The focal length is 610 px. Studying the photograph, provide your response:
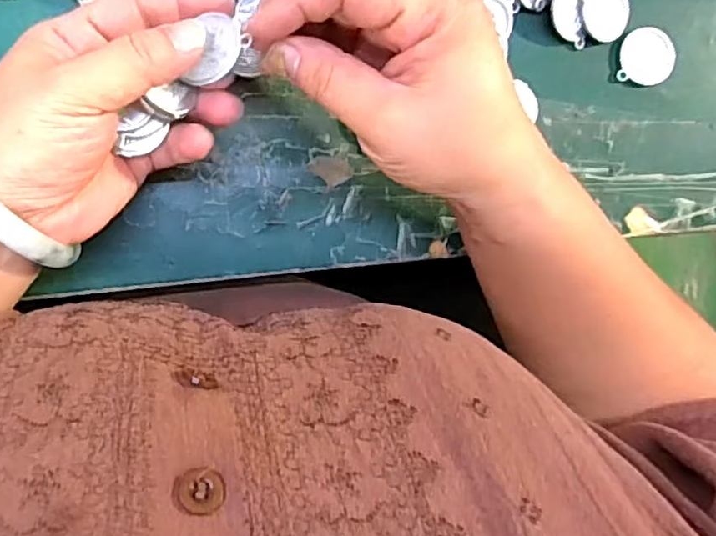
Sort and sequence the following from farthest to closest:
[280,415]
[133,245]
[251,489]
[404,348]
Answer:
[133,245]
[404,348]
[280,415]
[251,489]

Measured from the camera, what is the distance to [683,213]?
1.156 ft

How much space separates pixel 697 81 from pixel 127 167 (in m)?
0.299

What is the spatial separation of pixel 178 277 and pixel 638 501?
0.662 feet

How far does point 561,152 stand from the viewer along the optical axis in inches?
13.26

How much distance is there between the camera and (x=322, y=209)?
304 millimetres

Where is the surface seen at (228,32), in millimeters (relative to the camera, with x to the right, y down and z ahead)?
(-52, -93, 229)

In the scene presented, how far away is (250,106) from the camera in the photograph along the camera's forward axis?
0.952 feet

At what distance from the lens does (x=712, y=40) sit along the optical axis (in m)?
0.350

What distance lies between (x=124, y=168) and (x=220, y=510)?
143 mm

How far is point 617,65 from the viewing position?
0.336m

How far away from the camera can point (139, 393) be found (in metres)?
0.184

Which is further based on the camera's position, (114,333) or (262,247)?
(262,247)

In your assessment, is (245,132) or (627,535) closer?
(627,535)

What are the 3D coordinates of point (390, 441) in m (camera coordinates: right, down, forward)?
(0.008, 0.053, 0.195)

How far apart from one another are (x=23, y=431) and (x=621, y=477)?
187 millimetres

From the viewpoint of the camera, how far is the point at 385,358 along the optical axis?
0.727ft

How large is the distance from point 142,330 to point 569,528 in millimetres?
147

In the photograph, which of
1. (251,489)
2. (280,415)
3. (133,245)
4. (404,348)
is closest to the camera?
(251,489)

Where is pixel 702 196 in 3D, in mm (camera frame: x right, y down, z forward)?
(180, -40, 355)

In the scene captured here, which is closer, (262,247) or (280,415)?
(280,415)

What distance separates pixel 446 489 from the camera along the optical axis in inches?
7.40

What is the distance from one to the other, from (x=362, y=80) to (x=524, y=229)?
85mm
